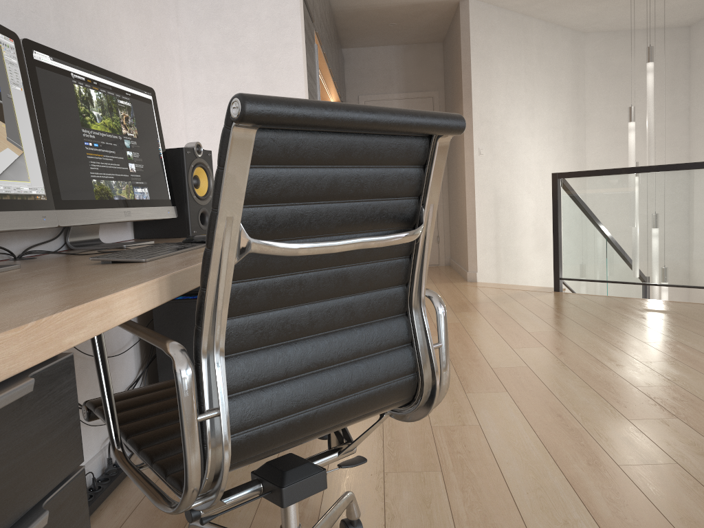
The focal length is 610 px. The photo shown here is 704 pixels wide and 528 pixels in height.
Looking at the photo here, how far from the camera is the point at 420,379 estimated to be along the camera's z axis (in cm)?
119

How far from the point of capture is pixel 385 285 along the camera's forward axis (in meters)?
1.13

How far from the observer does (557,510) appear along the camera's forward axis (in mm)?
1629

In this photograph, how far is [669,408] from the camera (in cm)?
233

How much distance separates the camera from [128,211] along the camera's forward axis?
185 cm

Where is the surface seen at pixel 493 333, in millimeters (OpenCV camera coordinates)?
(875, 426, 3757)

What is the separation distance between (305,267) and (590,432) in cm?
158

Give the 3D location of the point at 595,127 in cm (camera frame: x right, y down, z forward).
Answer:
(293, -164, 735)

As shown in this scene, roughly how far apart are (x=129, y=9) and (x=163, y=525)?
188 centimetres

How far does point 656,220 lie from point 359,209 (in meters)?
4.18

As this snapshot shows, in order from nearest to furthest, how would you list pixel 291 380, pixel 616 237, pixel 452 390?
pixel 291 380
pixel 452 390
pixel 616 237

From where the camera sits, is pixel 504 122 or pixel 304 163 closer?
pixel 304 163

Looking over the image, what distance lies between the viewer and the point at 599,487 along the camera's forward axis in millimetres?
1745

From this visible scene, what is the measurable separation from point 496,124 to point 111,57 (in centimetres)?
461

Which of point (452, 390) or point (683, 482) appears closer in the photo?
point (683, 482)

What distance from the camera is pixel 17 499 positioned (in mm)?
545

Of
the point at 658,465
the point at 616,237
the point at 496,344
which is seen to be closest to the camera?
the point at 658,465

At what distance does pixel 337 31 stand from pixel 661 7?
340 cm

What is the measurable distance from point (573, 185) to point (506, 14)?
7.28 ft

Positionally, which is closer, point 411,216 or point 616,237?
point 411,216

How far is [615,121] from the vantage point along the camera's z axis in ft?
24.1

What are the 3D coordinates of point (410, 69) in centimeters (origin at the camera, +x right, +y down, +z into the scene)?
(71, -235, 737)

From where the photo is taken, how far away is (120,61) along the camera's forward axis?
89.1 inches
